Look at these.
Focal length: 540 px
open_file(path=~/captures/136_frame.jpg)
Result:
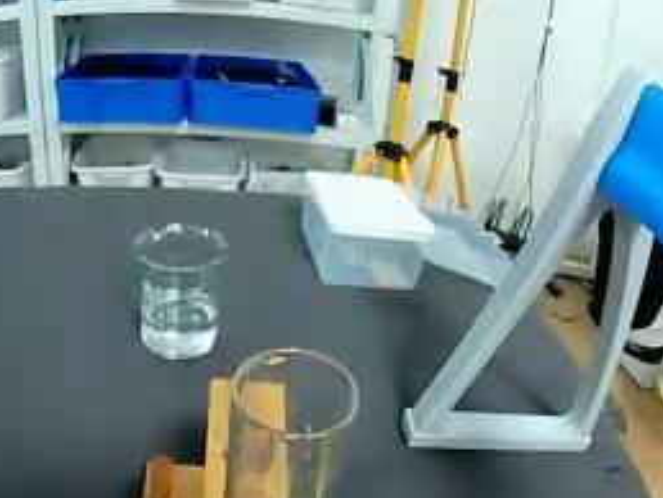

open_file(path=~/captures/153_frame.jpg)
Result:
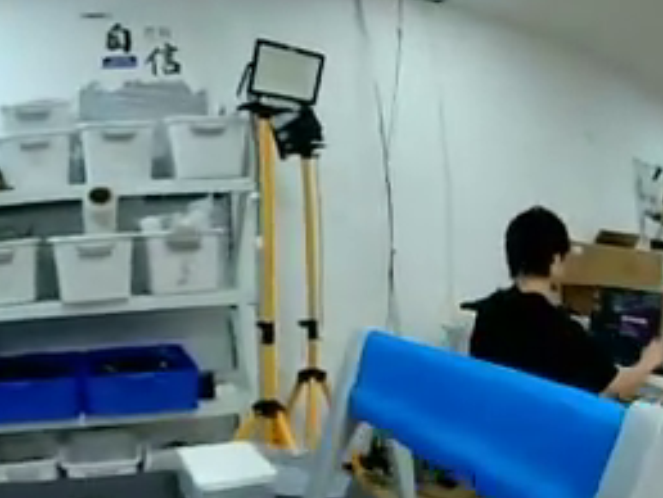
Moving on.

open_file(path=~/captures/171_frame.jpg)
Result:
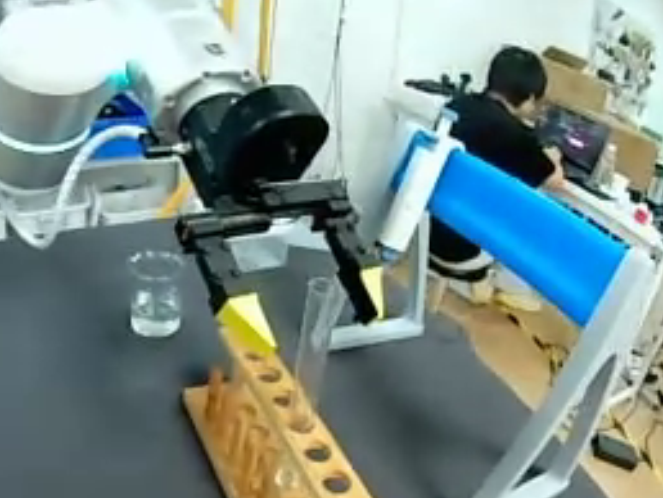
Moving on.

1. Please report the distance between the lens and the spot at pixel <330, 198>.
41 centimeters
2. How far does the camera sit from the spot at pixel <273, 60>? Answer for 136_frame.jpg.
220 centimeters
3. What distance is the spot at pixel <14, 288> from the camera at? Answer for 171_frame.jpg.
63 centimeters
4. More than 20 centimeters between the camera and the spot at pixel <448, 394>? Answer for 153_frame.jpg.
Yes
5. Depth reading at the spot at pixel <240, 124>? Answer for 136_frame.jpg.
172 centimeters
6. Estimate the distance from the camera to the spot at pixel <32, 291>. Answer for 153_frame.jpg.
170 centimeters
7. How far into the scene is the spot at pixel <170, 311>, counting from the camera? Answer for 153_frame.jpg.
239 centimeters
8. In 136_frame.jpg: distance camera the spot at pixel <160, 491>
26 centimeters
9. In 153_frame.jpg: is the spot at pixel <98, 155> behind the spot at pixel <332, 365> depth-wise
No
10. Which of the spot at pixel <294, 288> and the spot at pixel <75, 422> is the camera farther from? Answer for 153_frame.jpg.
The spot at pixel <294, 288>
